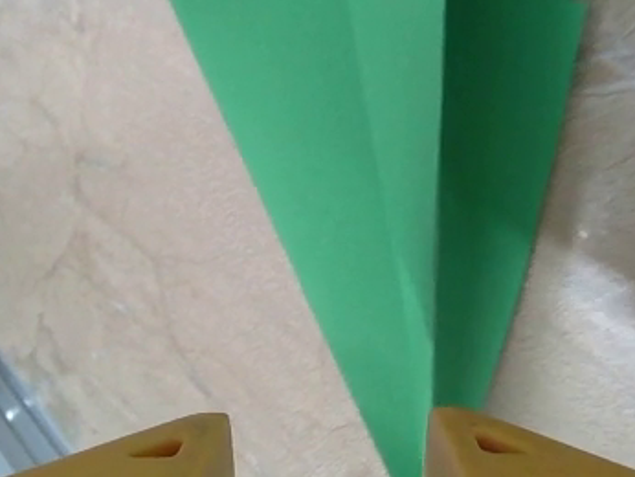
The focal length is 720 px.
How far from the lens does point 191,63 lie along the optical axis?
6.55 inches

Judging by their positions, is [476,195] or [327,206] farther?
[327,206]

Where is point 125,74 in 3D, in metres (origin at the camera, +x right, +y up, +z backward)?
(-0.051, 0.044, -0.190)

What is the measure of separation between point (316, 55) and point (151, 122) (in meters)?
0.066

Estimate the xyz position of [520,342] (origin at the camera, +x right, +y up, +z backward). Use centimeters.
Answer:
(3.4, -1.7, -12.3)

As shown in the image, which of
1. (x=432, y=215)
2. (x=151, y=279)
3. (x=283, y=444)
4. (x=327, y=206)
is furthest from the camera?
(x=151, y=279)

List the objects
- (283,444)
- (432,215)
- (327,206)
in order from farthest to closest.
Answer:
1. (283,444)
2. (327,206)
3. (432,215)

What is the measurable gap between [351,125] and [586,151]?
1.85 inches

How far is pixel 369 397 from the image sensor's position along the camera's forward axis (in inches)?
6.13

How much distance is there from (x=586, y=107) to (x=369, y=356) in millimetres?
72

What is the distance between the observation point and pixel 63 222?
24.7 cm

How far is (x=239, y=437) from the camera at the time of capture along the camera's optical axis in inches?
7.91

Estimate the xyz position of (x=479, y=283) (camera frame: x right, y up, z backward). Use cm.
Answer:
(2.7, -0.7, -12.3)

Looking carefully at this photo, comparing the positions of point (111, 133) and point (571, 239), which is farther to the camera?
point (111, 133)

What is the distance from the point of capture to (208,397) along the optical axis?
20.8 cm

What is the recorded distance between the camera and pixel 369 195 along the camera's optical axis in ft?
0.452

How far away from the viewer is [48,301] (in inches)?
10.96

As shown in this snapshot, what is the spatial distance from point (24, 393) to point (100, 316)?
0.375 feet

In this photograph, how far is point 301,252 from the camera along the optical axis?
0.518 feet

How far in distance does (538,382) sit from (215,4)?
10.1 cm

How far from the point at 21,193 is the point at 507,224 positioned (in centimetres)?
20.8

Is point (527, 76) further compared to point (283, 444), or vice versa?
point (283, 444)

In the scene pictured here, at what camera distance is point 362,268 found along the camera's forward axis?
145mm
